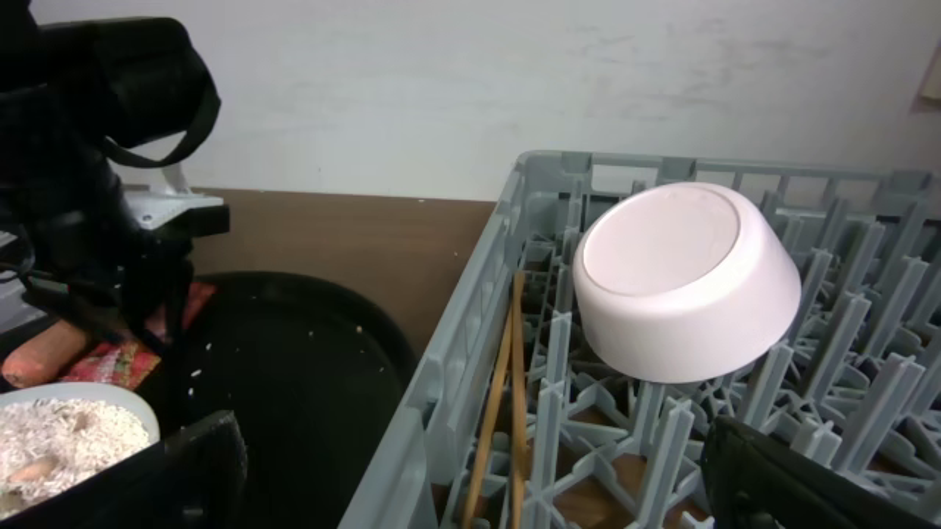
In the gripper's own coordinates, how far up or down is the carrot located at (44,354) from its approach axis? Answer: Down 13.0 cm
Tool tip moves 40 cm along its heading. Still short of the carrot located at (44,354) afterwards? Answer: No
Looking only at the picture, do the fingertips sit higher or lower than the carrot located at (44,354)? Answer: Lower
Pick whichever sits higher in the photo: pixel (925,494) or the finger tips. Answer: The finger tips
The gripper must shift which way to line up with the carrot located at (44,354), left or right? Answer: Left
